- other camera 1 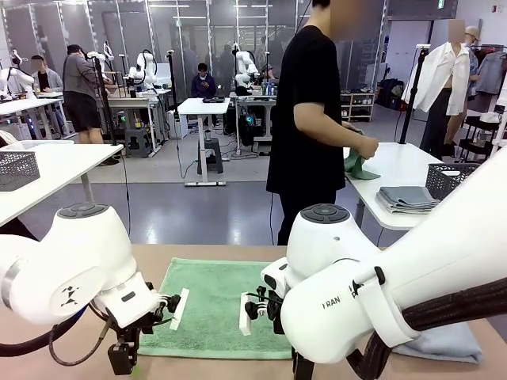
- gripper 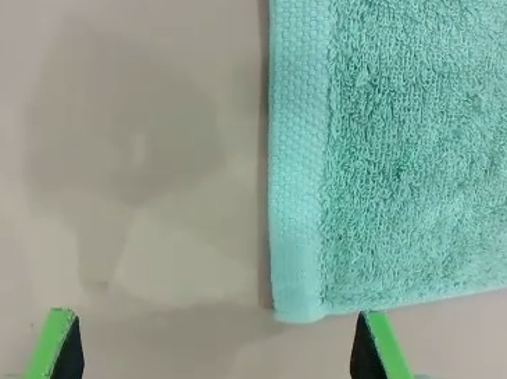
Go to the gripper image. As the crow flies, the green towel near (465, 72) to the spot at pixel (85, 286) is 14.2cm.
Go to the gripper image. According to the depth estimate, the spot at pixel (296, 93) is 14.5cm from the camera.
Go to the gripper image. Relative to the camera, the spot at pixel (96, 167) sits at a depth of 14.3cm.
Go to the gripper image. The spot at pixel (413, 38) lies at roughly 14.5cm from the camera.
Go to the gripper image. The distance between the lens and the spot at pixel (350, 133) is 15.2cm.
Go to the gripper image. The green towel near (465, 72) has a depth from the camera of 15.1cm.
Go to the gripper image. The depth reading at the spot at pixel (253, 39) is 13.8cm.
